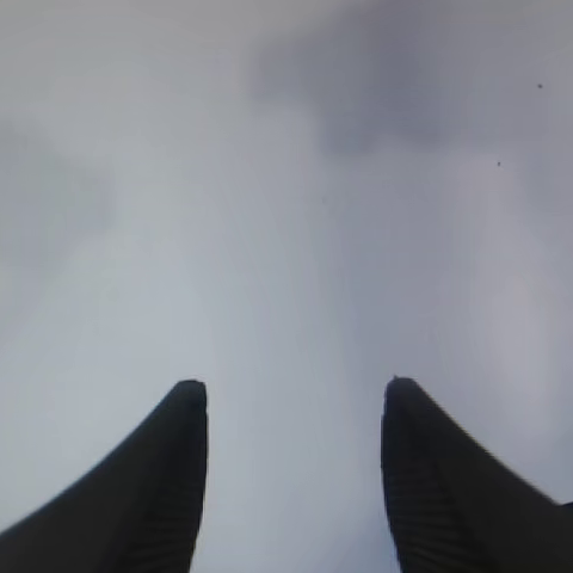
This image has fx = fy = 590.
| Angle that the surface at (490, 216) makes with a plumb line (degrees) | 90 |
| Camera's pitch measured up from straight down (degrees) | 10 |
